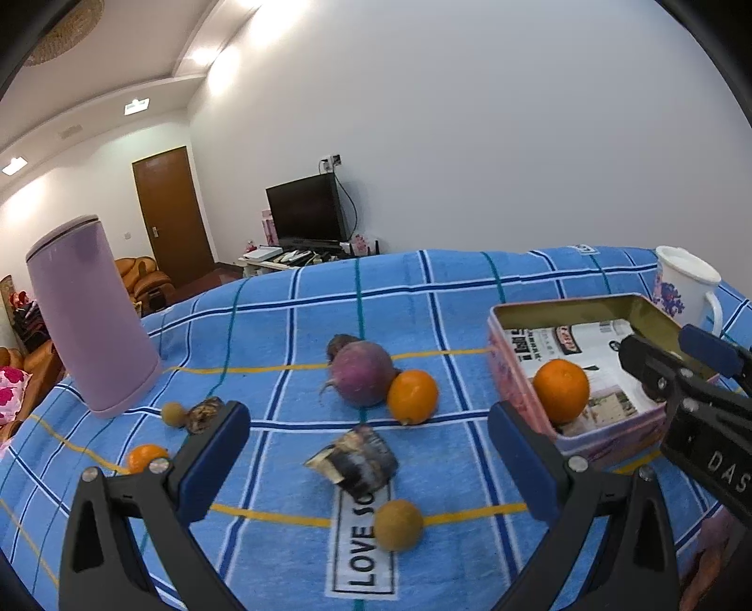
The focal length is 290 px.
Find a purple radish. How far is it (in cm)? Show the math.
Location: (362, 379)
Endpoints: (350, 404), (373, 343)
Size in the image = sqrt((373 - 350)**2 + (404 - 343)**2) = 65 px
Real size ~ 5.0 cm
Depth = focal length * real size / size in the image = 290 * 5.0 / 65 = 22.3 cm
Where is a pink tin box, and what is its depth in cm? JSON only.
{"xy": [517, 372], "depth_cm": 16.7}
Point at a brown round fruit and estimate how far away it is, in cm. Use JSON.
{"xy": [398, 525], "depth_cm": 11.6}
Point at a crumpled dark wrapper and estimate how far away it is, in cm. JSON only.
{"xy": [357, 458], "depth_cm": 14.4}
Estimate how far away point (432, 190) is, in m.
1.305
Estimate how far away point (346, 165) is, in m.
1.581
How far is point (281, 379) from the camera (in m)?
0.267
